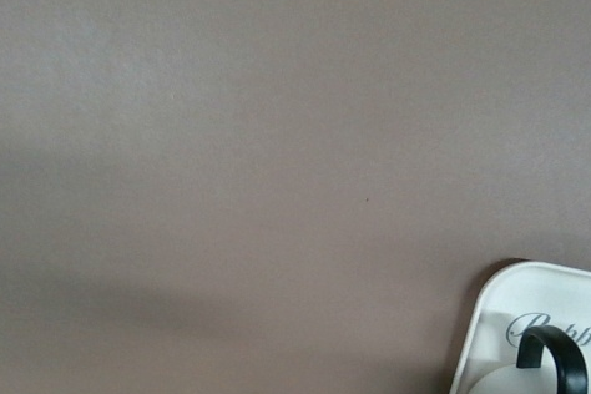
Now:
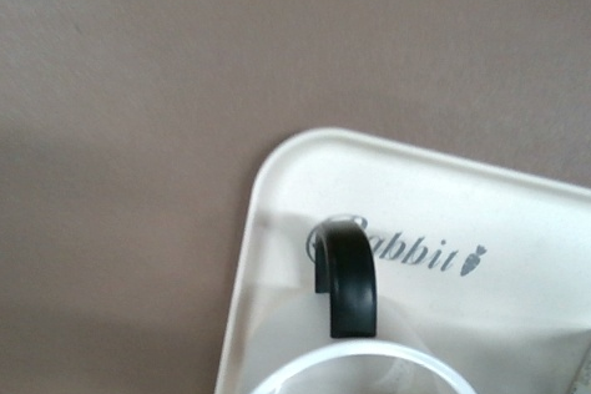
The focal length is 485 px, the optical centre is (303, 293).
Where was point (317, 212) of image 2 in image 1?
[516, 311]
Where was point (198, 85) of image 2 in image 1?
[443, 231]
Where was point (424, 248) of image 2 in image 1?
[590, 335]
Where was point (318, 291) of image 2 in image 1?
[520, 366]
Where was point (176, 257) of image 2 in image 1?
[416, 339]
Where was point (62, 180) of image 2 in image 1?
[348, 290]
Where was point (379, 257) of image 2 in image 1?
hidden
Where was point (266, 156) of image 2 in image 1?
[488, 278]
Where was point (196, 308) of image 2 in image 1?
[426, 373]
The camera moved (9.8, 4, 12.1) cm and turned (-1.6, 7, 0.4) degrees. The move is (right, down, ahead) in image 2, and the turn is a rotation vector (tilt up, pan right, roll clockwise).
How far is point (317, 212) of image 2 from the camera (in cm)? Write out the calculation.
Match in image 1: (516, 311)
Lens distortion: small
With the camera's turn undone = (516, 311) rotated by (1.6, -7, -0.4) degrees = (449, 296)
Parallax in x = 449 - 317 = 132 px
Pixels from centre = 449 - 303 = 146 px
Depth = (focal length * move right - pixels from centre * move ahead) / parallax = (485 * 9.8 - 146 * 12.1) / 132 = (4753 - 1766.6) / 132 = 2986.4 / 132 = 22.6 cm
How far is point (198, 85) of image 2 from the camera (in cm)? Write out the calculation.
Match in image 1: (443, 231)
Lens distortion: small
With the camera's turn undone = (443, 231) rotated by (1.6, -7, -0.4) degrees = (381, 218)
Parallax in x = 381 - 198 = 183 px
Pixels from centre = 381 - 303 = 78 px
Depth = (focal length * move right - pixels from centre * move ahead) / parallax = (485 * 9.8 - 78 * 12.1) / 183 = (4753 - 943.8) / 183 = 3809.2 / 183 = 20.8 cm
